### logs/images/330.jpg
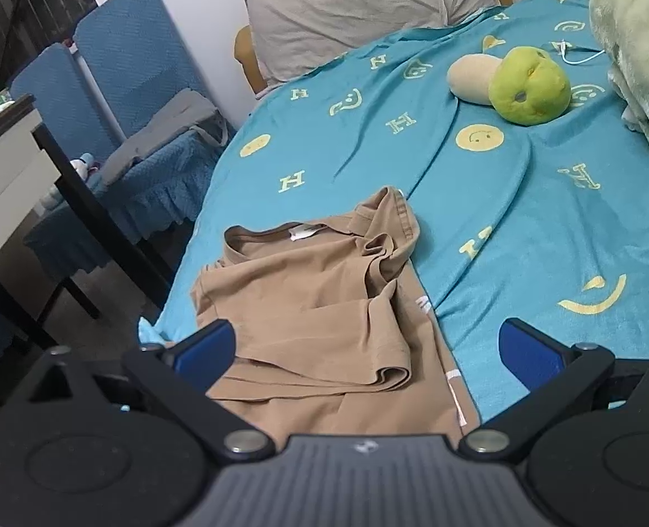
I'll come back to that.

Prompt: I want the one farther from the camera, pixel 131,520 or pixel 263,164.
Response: Pixel 263,164.

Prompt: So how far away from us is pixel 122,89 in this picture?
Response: 49.1 inches.

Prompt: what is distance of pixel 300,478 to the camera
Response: 2.0 inches.

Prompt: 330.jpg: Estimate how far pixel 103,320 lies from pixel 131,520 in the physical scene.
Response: 62.1 inches.

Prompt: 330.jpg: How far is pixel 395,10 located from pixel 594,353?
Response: 41.6 inches.

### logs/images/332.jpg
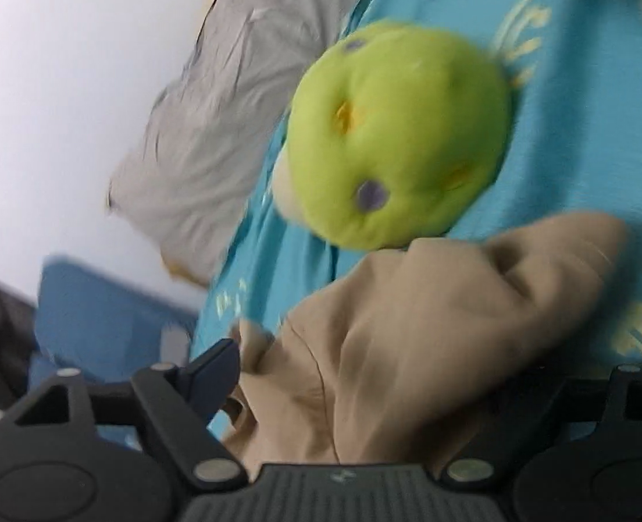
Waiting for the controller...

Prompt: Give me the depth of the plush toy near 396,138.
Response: 7.5 inches.

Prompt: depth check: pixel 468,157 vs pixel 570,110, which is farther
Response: Pixel 468,157.

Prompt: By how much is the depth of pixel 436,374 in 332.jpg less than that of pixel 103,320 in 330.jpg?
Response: 50.7 inches.

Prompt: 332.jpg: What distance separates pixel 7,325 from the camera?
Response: 52.7 inches.

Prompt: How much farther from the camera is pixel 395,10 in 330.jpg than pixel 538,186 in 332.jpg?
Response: 29.2 inches.

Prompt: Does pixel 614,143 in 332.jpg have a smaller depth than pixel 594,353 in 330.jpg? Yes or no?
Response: No.

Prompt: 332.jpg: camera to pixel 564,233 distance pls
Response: 4.0 inches.

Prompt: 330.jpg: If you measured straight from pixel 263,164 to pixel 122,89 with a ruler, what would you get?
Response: 36.5 inches.

